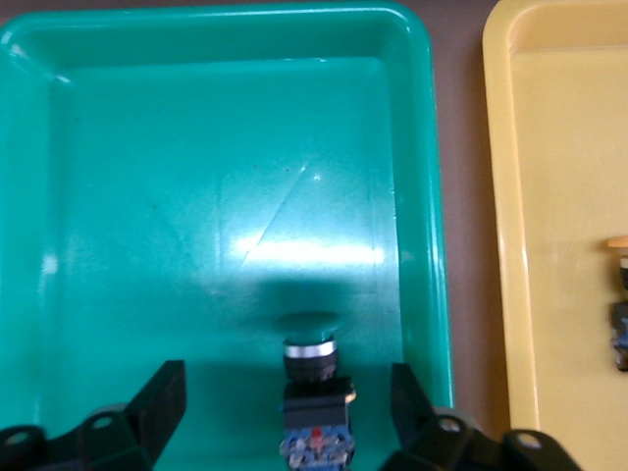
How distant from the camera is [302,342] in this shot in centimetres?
19.7

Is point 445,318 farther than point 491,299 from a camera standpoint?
No

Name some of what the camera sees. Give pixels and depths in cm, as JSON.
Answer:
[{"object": "green button", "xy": [315, 393], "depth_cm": 19.2}, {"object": "tray", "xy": [196, 195], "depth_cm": 23.1}]

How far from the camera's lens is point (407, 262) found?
22.0 cm

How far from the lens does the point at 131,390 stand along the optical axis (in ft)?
0.721

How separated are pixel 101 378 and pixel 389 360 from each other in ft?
0.553

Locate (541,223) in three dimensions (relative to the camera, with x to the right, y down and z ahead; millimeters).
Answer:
(135, -8, 227)

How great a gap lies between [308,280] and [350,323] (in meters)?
0.035

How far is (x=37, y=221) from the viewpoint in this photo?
0.739 ft

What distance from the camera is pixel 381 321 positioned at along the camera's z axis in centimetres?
22.2

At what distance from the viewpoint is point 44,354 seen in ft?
0.723

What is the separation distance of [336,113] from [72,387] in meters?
0.227

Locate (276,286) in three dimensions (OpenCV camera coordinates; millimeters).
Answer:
(-24, 29, 226)

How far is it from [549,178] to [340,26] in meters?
0.156

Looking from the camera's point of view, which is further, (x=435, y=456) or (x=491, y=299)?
(x=491, y=299)

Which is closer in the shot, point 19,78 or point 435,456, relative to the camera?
point 435,456

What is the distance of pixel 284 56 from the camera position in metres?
0.238

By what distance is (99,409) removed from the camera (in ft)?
0.694
